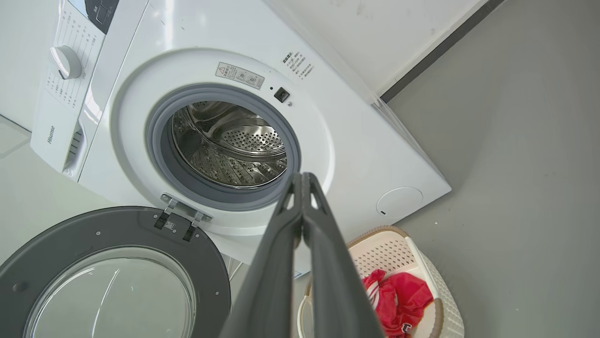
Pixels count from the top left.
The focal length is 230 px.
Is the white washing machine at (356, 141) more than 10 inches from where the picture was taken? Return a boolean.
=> True
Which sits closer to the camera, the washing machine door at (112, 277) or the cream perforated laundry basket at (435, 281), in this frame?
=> The cream perforated laundry basket
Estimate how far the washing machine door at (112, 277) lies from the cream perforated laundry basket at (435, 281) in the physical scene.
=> About 25.2 inches
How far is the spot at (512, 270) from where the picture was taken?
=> About 16.4 inches
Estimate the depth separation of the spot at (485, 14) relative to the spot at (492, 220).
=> About 13.0 inches
